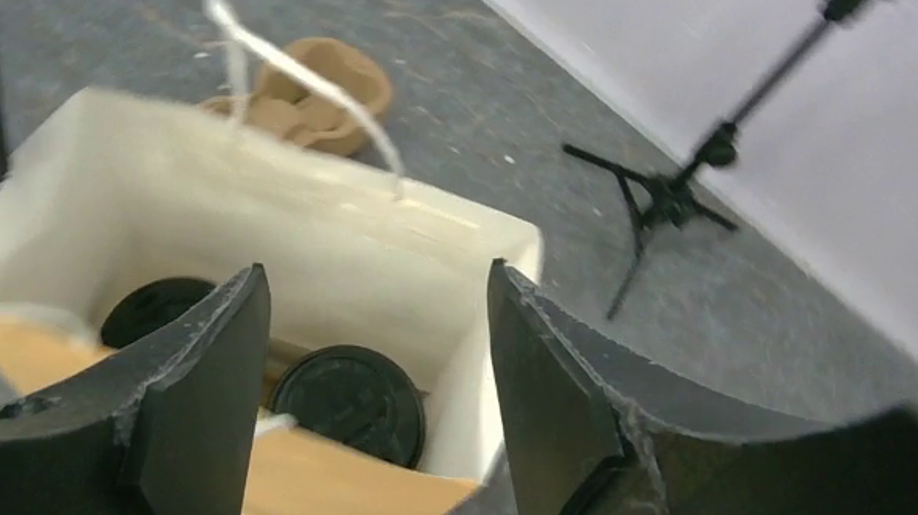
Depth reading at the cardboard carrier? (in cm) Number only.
34.9
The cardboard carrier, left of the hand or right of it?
left
